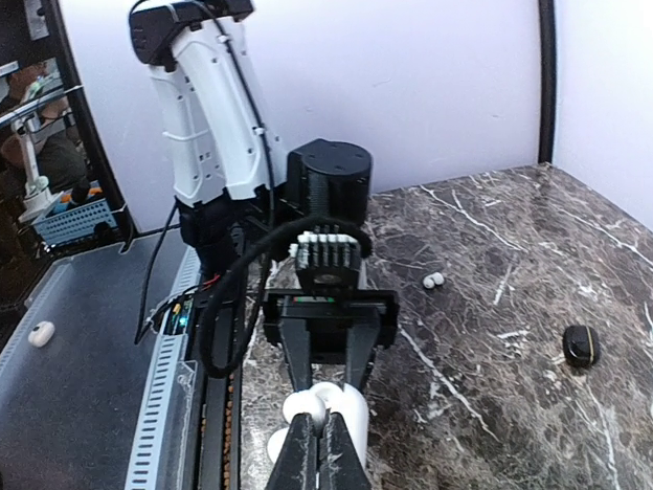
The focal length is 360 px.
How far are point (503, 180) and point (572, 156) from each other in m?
0.21

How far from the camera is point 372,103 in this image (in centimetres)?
67.8

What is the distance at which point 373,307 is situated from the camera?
24.9 centimetres

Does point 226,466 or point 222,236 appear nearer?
point 226,466

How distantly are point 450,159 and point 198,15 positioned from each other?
0.64 meters

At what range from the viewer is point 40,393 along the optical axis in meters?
0.38

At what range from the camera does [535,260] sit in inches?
18.48

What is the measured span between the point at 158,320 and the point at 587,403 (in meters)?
0.56

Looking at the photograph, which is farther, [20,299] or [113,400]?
[20,299]

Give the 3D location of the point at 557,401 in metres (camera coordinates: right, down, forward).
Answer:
(0.234, 0.157, 0.287)

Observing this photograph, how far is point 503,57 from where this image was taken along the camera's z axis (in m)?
0.65

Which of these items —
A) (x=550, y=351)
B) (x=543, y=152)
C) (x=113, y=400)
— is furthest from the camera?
(x=543, y=152)

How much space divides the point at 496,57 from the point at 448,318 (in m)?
0.60

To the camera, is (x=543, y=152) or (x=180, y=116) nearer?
(x=180, y=116)

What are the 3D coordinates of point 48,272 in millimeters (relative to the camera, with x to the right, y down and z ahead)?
(-661, 66, 676)

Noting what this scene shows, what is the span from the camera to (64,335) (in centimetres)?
47.8

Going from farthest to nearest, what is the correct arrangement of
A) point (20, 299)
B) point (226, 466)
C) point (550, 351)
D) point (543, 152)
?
point (543, 152) > point (20, 299) > point (550, 351) > point (226, 466)

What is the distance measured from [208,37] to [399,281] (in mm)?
380

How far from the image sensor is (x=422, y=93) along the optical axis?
0.68m

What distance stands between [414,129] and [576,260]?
0.42m

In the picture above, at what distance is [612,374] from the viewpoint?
0.947 ft

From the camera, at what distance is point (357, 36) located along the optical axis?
603 mm

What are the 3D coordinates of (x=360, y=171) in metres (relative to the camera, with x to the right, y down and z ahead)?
(0.026, -0.056, 0.267)
